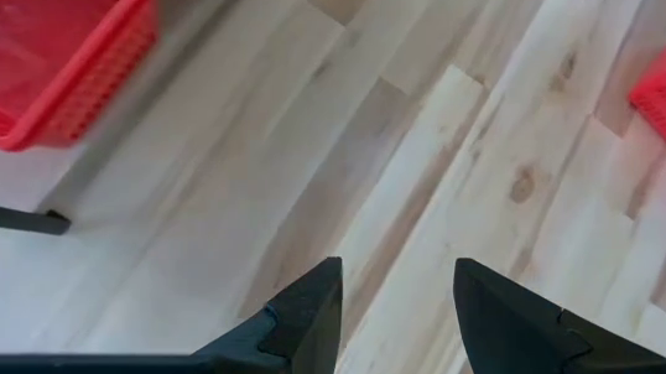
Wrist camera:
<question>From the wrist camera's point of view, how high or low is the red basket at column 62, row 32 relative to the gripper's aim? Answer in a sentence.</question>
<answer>In the end effector frame, the vertical misalignment between the approach axis and the red basket at column 62, row 32 is 7.3 cm up.</answer>
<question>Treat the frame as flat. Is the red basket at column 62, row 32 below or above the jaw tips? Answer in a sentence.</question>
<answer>The red basket at column 62, row 32 appears above the jaw tips in the frame.</answer>
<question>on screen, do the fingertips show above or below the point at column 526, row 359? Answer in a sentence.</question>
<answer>The fingertips appear above the point at column 526, row 359 in the picture.</answer>
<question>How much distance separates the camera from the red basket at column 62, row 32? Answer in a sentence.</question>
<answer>The distance from the camera to the red basket at column 62, row 32 is 24.3 cm.</answer>
